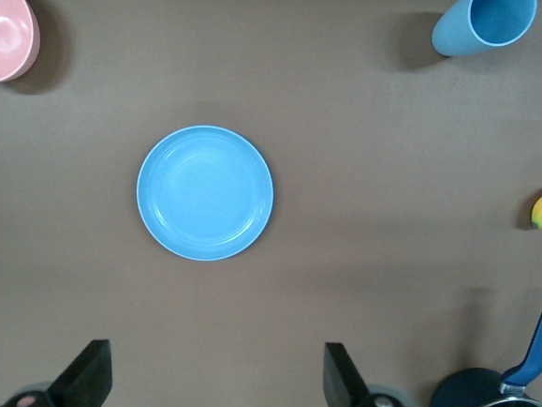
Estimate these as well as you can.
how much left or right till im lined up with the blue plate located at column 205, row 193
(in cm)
4.5 cm to the left, roughly.

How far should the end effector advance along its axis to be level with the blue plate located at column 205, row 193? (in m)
About 0.393 m.

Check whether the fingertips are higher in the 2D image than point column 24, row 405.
Yes.

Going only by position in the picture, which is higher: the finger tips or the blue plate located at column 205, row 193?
In the picture, the blue plate located at column 205, row 193 appears higher than the finger tips.

